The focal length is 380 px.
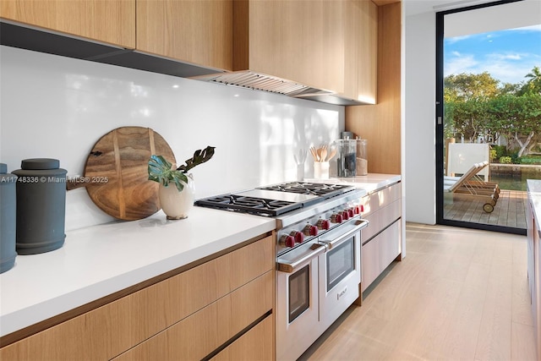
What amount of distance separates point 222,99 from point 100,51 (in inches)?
34.3

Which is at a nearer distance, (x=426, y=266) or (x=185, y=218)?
(x=185, y=218)

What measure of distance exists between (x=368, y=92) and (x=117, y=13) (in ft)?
8.04

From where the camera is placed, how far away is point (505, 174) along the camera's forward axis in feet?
14.7

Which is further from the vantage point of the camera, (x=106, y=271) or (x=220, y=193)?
(x=220, y=193)

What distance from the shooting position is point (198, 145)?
6.59ft

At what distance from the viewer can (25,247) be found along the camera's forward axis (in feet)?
3.60

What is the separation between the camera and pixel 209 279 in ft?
4.10

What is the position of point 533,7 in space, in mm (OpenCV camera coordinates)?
(2909, -1914, 4184)

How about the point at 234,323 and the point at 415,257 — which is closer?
the point at 234,323

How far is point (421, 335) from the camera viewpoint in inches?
86.9

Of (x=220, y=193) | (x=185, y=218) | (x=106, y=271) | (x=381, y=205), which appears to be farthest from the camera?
(x=381, y=205)

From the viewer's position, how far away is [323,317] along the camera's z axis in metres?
2.01

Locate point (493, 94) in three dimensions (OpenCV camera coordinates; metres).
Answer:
(2.62, -1.01, 4.45)

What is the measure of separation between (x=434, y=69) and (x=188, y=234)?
4.32m

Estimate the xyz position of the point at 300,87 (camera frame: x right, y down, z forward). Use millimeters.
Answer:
(187, -579, 2357)

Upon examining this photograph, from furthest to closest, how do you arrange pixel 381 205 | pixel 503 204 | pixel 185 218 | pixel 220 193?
1. pixel 503 204
2. pixel 381 205
3. pixel 220 193
4. pixel 185 218

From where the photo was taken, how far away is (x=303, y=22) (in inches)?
84.8

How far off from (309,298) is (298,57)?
1280mm

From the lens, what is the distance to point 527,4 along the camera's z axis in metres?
4.22

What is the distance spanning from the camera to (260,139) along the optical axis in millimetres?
2480

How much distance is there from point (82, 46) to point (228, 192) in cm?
115

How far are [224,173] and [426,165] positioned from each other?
3.43 meters
